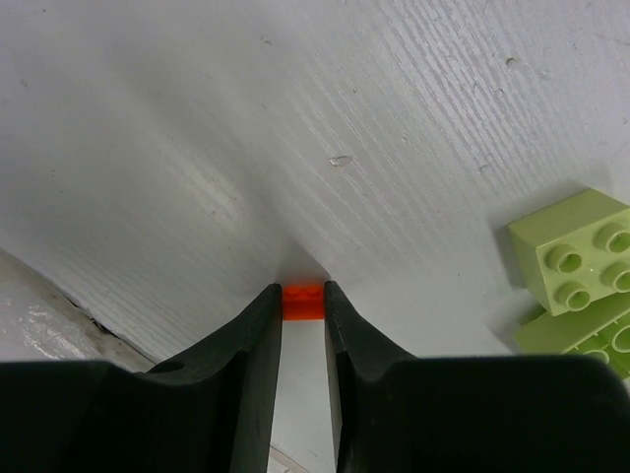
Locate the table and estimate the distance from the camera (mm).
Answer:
(394, 118), 123 mm

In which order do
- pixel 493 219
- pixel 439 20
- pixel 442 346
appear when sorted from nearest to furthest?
1. pixel 439 20
2. pixel 493 219
3. pixel 442 346

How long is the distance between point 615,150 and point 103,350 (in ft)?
0.669

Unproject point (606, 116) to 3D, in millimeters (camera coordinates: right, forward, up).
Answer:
(94, 125, 40)

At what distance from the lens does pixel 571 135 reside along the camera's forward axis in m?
0.127

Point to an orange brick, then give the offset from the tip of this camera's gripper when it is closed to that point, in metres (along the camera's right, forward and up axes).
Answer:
(303,302), offset (0.000, -0.005, -0.004)

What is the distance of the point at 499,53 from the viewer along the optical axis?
0.116 metres

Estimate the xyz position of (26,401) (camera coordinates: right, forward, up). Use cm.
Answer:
(-2.4, 3.2, -1.4)

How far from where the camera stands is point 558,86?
0.395 feet

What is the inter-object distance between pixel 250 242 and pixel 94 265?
59 mm

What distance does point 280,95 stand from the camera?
0.119 metres

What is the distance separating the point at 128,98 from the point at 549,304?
0.507 feet

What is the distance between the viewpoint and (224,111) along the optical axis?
0.121 m

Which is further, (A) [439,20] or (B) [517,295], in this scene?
(B) [517,295]

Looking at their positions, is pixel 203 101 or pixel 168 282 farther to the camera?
pixel 168 282

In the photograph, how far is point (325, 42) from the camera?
4.45 inches

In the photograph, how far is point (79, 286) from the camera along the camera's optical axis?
14.7 centimetres

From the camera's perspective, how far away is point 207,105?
120mm

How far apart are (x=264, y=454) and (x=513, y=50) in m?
0.133
